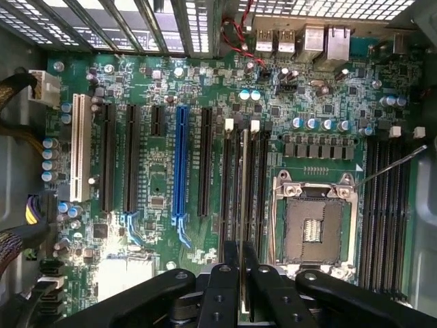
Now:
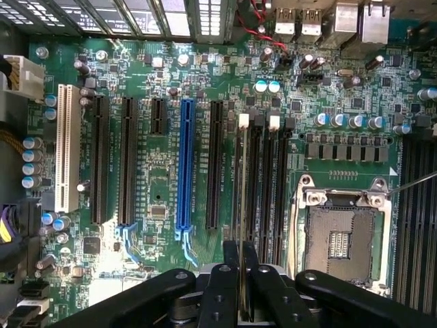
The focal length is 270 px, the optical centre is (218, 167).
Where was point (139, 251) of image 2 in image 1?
[141, 235]
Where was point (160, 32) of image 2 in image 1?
[158, 49]
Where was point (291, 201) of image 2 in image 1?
[271, 193]
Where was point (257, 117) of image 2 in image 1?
[241, 121]
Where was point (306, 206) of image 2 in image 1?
[284, 197]
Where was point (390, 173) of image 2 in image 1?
[357, 169]
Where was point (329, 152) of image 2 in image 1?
[303, 151]
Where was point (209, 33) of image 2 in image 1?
[200, 50]
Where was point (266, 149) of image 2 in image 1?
[249, 148]
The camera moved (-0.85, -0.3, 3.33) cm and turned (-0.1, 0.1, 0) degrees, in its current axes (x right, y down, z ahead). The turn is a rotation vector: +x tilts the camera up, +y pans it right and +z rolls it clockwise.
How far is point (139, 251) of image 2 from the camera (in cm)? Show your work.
Match in image 1: (141, 235)
Lens distortion: small
Without the rotation = (141, 235) rotated by (0.1, -0.1, 0) degrees = (141, 235)
Parallax in y = 235 - 251 = -16 px
Pixels from centre = 235 - 167 = 68 px
Depth = (focal length * move down - pixels from centre * move ahead) / parallax = (270 * (-0.3) - 68 * 3.33) / (-16) = (-81 - 226.44) / (-16) = -307.44 / (-16) = 19.2 cm
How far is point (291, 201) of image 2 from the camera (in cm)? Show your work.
Match in image 1: (271, 193)
Lens distortion: small
Without the rotation = (271, 193) rotated by (0.1, -0.1, 0) degrees = (271, 193)
Parallax in x = 271 - 291 = -20 px
Pixels from centre = 271 - 218 = 53 px
Depth = (focal length * move right - pixels from centre * move ahead) / parallax = (270 * (-0.85) - 53 * 3.33) / (-20) = (-229.5 - 176.49) / (-20) = -405.99 / (-20) = 20.3 cm
